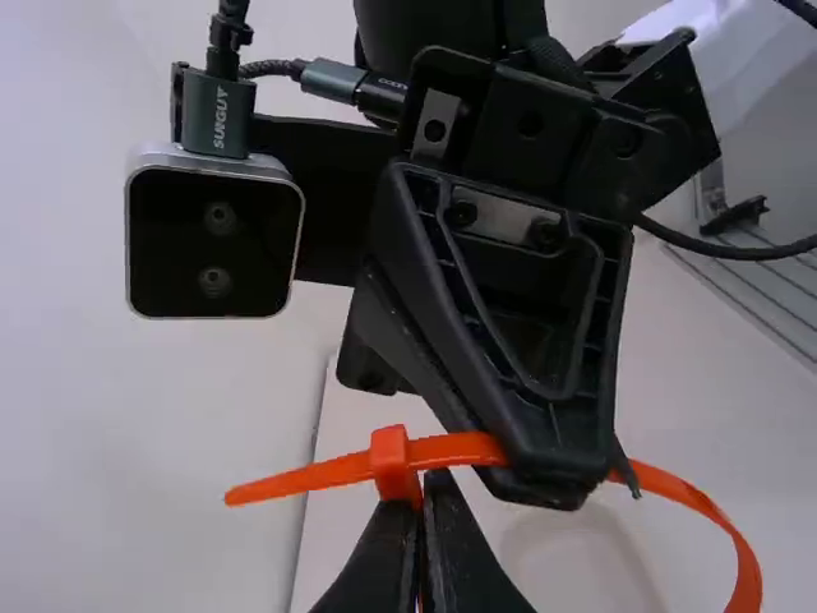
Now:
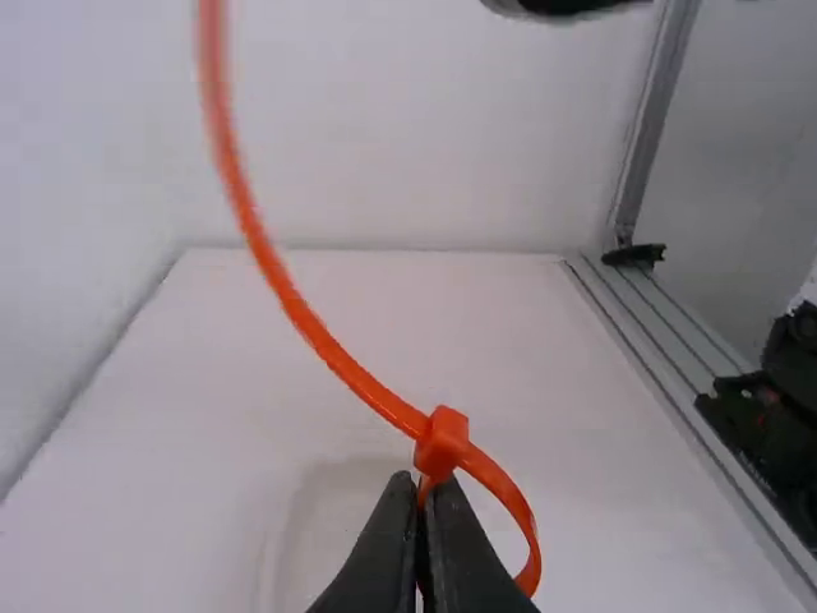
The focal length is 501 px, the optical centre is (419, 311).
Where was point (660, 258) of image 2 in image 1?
[764, 209]
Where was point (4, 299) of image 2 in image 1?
[238, 466]
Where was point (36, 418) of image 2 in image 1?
[285, 544]
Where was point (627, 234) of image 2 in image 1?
[719, 197]
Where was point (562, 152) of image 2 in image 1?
hidden
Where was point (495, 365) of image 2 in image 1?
[631, 382]
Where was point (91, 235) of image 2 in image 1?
[267, 387]
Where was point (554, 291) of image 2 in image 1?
[664, 283]
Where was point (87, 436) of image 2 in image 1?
[324, 548]
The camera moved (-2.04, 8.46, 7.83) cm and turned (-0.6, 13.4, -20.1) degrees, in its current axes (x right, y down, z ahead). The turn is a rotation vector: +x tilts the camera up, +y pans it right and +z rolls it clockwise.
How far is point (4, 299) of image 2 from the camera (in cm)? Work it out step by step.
Same point in image 1: (238, 466)
Lens distortion: small
With the camera's turn undone = (238, 466) rotated by (0.6, -13.4, 20.1) degrees = (43, 378)
Parallax in y = 378 - 299 = 79 px
Pixels from centre = 378 - 311 = 67 px
Depth = (focal length * move down - pixels from centre * move ahead) / parallax = (501 * 8.46 - 67 * 7.83) / 79 = (4238.46 - 524.61) / 79 = 3713.85 / 79 = 47.0 cm
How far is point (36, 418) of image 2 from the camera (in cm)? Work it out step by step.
Same point in image 1: (285, 544)
Lens distortion: small
With the camera's turn undone = (285, 544) rotated by (0.6, -13.4, 20.1) degrees = (68, 476)
Parallax in y = 476 - 418 = 58 px
Pixels from centre = 476 - 311 = 165 px
Depth = (focal length * move down - pixels from centre * move ahead) / parallax = (501 * 8.46 - 165 * 7.83) / 58 = (4238.46 - 1291.95) / 58 = 2946.51 / 58 = 50.8 cm
